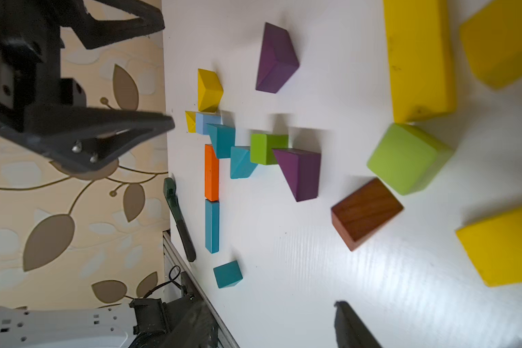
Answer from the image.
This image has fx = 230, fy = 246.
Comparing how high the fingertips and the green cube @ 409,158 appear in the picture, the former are lower.
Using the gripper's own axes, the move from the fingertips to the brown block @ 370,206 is 7.2 cm to the right, 0.3 cm up and 7.8 cm forward.
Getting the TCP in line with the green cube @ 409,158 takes 7.7 cm to the right and 4.4 cm up.
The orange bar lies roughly 29.8 cm from the fingertips.
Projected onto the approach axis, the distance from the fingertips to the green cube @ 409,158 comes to 5.8 cm.
